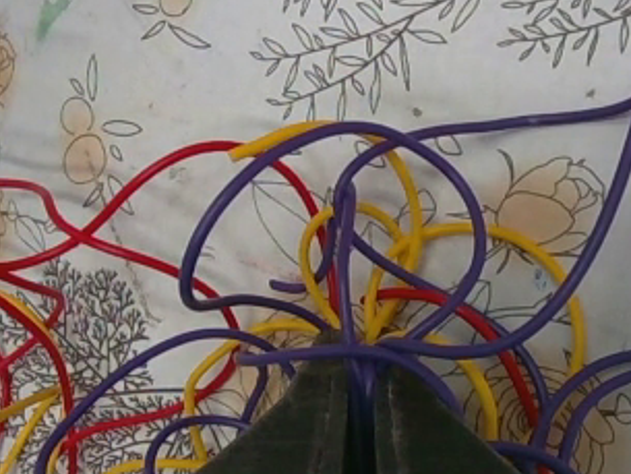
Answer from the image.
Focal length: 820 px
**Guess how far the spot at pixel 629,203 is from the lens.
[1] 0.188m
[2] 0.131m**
2

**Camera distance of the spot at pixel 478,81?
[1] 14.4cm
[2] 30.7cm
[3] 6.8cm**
1

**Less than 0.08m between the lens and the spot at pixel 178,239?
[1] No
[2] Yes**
1

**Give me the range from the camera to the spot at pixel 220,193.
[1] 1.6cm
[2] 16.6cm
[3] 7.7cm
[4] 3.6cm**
2

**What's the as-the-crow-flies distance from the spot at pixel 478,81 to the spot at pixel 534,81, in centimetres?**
1.0cm

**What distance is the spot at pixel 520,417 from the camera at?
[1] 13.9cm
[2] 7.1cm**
1

